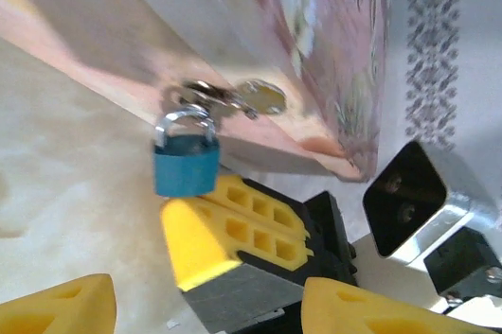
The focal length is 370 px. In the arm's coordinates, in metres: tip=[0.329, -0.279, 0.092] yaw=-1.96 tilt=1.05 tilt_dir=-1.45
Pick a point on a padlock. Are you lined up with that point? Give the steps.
Padlock: pixel (186, 159)
Going straight down, the gripper lands at: (34, 250)
Error right in the picture ≈ 0.033 m
Error up in the picture ≈ 0.034 m
Picture right, in the arm's axes = (cos(yaw), sin(yaw)) = (cos(-1.96), sin(-1.96)) = (-0.379, -0.925)
Picture up, in the arm's axes = (-sin(yaw), cos(yaw)) = (0.925, -0.379)
Move = error right × picture right + error up × picture up = 0.033 × (-0.379, -0.925) + 0.034 × (0.925, -0.379) = (0.019, -0.043) m
New position = tip + move = (0.329, -0.279) + (0.019, -0.043) = (0.348, -0.322) m
Length of the move = √(0.019² + (-0.043)²) = 0.047 m
Lined up (within 0.02 m)? 0.047 ≥ 0.02, so no
